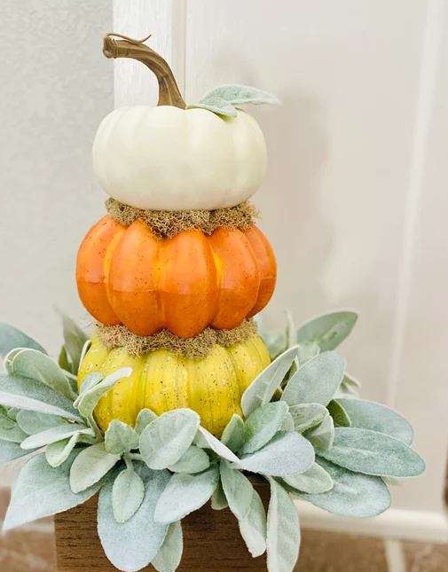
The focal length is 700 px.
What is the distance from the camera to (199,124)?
0.53 meters

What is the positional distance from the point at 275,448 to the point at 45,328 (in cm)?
42

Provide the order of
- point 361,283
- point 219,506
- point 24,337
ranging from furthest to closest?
point 361,283, point 24,337, point 219,506

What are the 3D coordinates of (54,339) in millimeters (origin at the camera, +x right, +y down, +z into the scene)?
(-204, 64, 836)

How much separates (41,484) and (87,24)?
472 millimetres

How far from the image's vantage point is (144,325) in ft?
1.79

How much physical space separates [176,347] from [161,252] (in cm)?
8

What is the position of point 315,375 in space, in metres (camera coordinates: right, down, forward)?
(0.07, 0.07, 0.56)

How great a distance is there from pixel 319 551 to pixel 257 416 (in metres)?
0.34

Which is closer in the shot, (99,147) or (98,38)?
(99,147)

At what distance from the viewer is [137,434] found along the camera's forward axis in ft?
1.75

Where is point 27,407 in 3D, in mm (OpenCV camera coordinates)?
(-145, 90, 509)

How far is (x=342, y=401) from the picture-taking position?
0.61 m

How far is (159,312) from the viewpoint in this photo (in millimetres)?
543

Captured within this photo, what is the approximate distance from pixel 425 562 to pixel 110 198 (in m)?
0.54

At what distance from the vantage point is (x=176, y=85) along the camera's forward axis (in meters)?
0.57

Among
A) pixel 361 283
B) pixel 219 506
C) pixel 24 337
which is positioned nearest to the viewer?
pixel 219 506

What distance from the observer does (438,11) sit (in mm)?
685

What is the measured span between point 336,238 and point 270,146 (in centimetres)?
12

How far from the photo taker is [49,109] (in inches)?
30.1

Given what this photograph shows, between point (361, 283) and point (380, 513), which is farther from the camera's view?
point (361, 283)

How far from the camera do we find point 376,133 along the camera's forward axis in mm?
724
